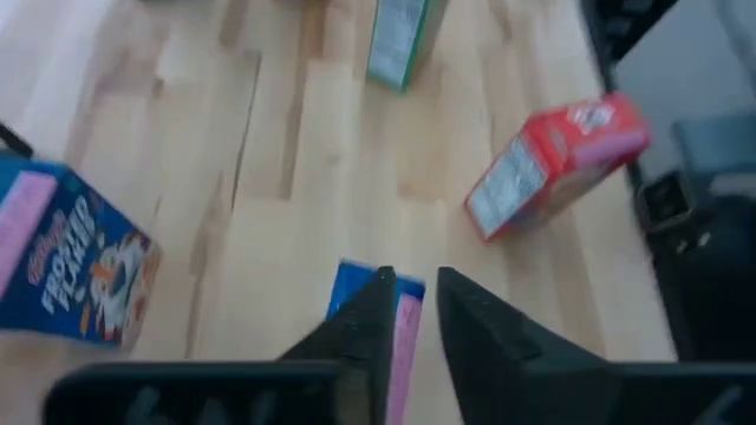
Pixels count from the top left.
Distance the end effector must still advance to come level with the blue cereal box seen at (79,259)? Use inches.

2.8 inches

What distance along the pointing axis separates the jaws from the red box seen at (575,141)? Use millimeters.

125 millimeters

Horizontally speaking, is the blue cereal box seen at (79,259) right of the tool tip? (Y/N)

N

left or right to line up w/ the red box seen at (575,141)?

right

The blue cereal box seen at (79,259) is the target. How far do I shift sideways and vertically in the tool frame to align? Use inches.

6.3 inches to the left, 1.1 inches down

